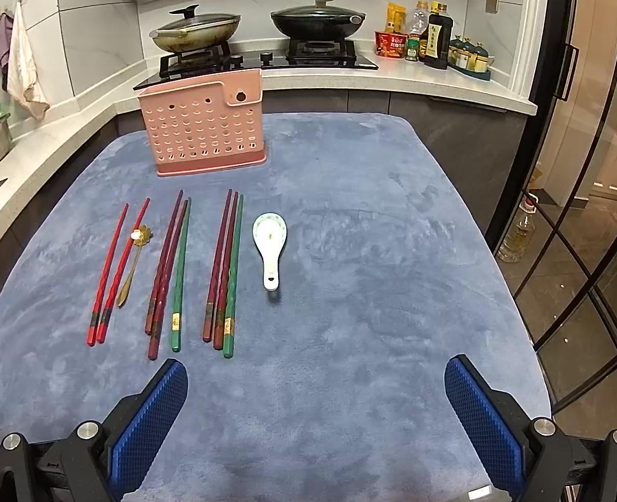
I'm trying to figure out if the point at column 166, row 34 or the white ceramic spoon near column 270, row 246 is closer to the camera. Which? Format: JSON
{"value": "white ceramic spoon near column 270, row 246"}
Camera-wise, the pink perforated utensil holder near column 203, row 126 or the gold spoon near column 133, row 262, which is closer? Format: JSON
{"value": "gold spoon"}
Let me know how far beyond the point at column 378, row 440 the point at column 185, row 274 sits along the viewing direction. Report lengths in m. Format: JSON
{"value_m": 0.125}
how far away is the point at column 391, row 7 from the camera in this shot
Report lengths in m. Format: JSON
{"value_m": 1.020}
